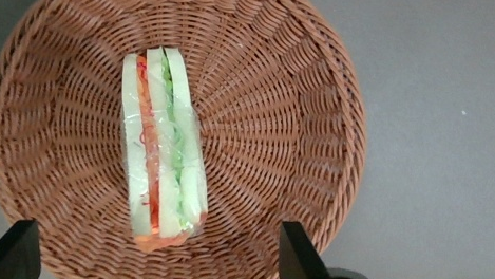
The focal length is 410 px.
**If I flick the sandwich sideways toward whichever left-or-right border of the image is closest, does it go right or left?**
left

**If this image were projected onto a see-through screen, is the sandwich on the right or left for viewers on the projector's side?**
left

